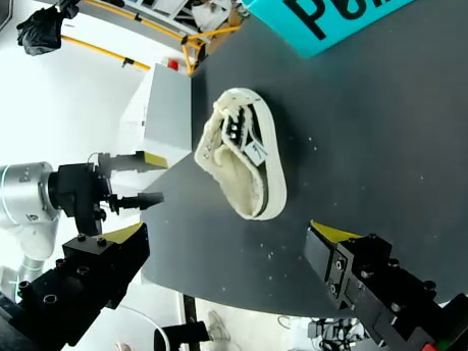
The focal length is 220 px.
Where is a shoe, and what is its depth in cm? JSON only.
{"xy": [243, 155], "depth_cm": 29.8}
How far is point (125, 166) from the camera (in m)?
0.279
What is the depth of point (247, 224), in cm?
36.5
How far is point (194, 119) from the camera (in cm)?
61.1
